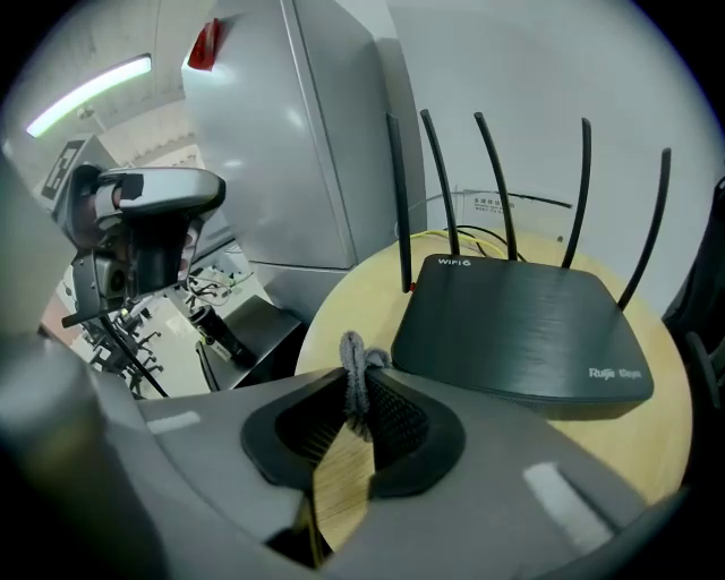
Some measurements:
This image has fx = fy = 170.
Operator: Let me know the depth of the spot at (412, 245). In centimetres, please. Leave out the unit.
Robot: 34.7
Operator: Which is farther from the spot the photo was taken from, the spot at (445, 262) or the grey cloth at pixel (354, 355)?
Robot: spot at (445, 262)
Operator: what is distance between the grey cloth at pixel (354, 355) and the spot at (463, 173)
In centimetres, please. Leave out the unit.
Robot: 50.6
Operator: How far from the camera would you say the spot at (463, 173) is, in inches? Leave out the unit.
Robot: 14.3
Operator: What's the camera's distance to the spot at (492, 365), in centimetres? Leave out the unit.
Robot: 9.3
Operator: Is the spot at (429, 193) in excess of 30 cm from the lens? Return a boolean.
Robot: True
